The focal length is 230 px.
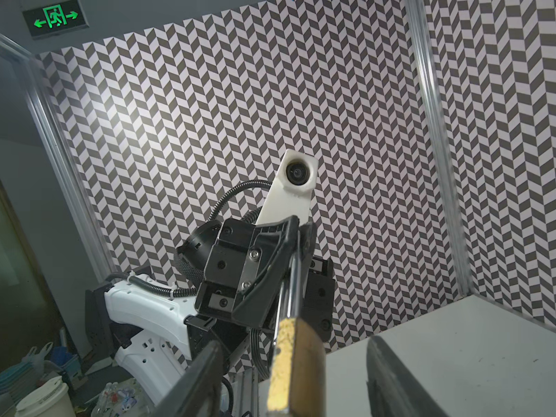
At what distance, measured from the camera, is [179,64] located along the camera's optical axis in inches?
24.63

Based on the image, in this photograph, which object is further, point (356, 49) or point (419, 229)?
point (419, 229)

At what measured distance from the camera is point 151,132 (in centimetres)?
62.9

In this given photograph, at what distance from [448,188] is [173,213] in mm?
801

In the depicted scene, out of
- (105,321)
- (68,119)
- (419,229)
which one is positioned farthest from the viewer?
(419,229)

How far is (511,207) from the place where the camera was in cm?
54.5

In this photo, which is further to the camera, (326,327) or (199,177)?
(199,177)

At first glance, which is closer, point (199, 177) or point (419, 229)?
point (199, 177)

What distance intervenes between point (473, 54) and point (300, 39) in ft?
1.386

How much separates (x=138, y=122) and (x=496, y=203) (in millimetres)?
946

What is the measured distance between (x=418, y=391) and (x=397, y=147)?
0.743 metres

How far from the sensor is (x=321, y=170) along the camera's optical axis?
0.675 meters

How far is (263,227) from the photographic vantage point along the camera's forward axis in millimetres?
163

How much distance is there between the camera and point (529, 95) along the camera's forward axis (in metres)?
0.461

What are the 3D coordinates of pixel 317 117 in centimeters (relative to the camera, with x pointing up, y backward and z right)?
(24.0, -66.6, 11.7)

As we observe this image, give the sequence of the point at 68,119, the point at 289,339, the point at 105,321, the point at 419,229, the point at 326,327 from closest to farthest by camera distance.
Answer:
the point at 289,339 → the point at 326,327 → the point at 105,321 → the point at 68,119 → the point at 419,229

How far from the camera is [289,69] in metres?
0.651

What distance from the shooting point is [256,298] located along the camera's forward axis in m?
0.130

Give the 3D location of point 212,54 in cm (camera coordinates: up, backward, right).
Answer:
(37.2, -63.1, -16.7)

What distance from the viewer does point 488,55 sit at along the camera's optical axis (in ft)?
1.705

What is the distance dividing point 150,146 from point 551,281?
1.016 meters

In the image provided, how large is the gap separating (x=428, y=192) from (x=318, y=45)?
520mm

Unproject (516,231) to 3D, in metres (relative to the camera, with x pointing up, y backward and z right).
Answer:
(-0.053, -0.545, 0.592)
